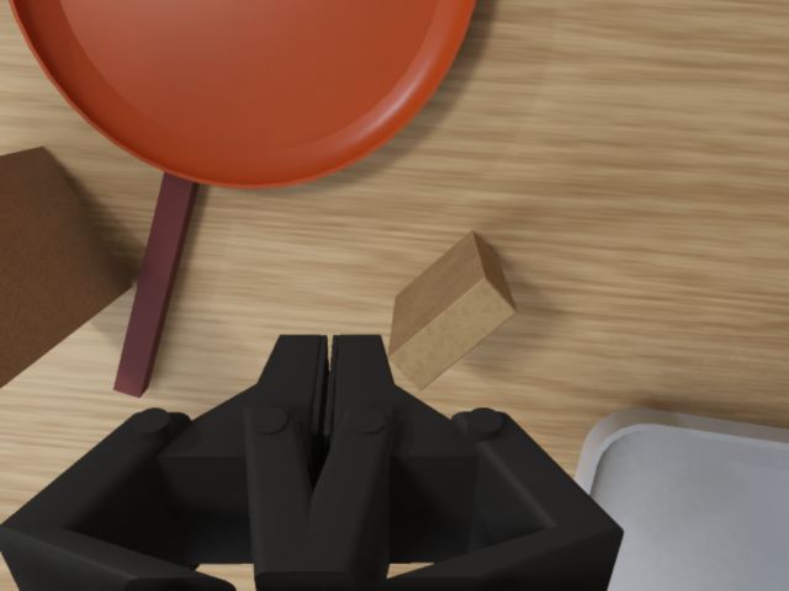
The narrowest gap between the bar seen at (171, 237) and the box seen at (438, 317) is 0.115m.
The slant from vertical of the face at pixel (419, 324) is 1 deg.
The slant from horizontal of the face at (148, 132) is 29 deg.
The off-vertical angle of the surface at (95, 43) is 90 deg.
